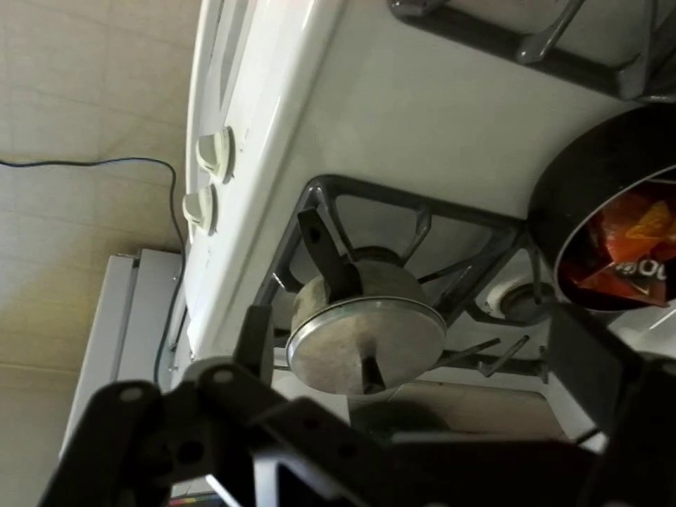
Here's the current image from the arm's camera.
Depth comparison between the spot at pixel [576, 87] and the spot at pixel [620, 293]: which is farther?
the spot at pixel [620, 293]
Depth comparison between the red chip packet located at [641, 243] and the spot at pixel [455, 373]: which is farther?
the spot at pixel [455, 373]
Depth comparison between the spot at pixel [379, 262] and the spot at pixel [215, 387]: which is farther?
the spot at pixel [379, 262]
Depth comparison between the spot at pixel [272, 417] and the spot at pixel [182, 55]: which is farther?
the spot at pixel [182, 55]
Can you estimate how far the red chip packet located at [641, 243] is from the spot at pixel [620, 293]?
8.2cm
